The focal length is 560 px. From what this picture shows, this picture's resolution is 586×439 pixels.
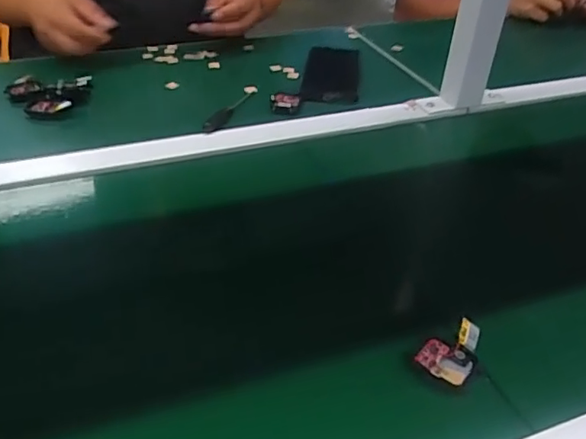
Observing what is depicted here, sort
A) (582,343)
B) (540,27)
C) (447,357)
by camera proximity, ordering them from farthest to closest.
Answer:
(540,27), (582,343), (447,357)

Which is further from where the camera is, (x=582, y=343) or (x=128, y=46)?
(x=128, y=46)

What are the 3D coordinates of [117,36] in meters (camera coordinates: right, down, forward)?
(-0.270, -0.283, 0.857)

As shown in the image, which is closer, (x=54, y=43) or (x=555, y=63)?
(x=54, y=43)

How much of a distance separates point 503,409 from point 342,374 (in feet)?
0.387

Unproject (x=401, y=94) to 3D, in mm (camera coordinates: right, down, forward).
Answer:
(152, -174, 778)

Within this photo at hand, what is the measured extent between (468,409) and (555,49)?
1093 mm

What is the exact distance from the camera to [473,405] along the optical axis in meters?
0.386

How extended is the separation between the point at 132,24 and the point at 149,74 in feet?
0.383

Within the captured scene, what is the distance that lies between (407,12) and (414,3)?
1.35 inches

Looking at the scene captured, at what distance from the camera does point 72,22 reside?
0.743 metres

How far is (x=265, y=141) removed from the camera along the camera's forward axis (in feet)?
2.153

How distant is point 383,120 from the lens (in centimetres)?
69.7

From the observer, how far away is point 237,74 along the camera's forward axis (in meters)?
0.822

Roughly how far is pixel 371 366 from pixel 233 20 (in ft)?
1.949

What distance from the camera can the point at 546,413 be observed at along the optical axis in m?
0.475

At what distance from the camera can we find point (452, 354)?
408mm

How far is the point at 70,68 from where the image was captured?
2.514ft

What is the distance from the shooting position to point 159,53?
862 millimetres

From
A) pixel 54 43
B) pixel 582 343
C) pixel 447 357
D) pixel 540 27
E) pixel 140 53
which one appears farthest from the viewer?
pixel 540 27

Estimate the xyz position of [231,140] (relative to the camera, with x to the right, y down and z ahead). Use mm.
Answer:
(-72, -92, 648)

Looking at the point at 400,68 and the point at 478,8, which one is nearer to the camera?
the point at 478,8

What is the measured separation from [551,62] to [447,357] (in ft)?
3.509
